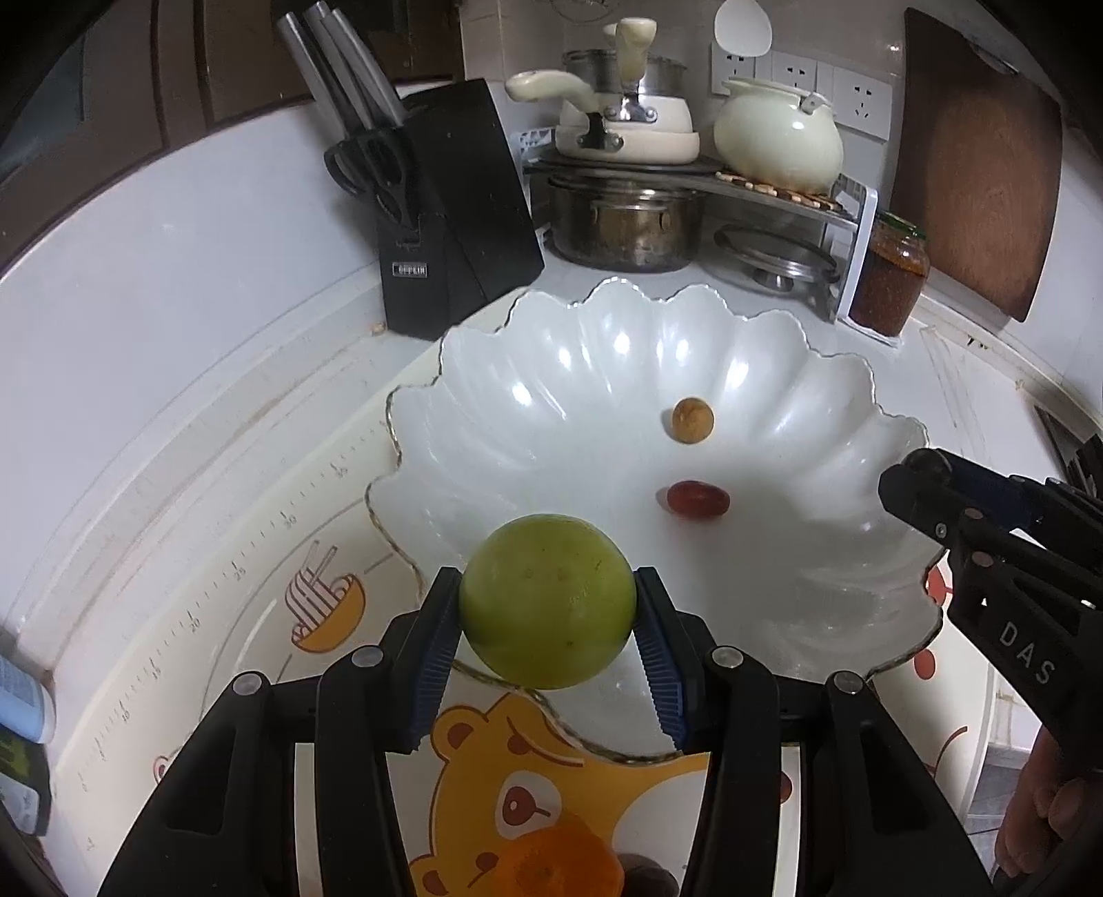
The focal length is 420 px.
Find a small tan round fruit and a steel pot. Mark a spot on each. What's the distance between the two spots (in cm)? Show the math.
Small tan round fruit: pixel (691, 419), depth ≈ 24.3 cm
Steel pot: pixel (621, 221), depth ≈ 40.9 cm
Offset across the image ≈ 24.5 cm
Depth offset = 40.9 - 24.3 = 16.6 cm
Straight-line distance = √(offset across the image² + depth offset²) = √(24.5² + 16.6²) = 29.6 cm
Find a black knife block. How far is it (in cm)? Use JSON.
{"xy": [454, 206], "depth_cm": 28.5}
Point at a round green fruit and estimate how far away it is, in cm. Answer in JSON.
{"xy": [549, 610], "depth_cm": 9.1}
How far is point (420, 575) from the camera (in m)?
0.145
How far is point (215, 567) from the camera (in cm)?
21.2
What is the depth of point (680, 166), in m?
0.368
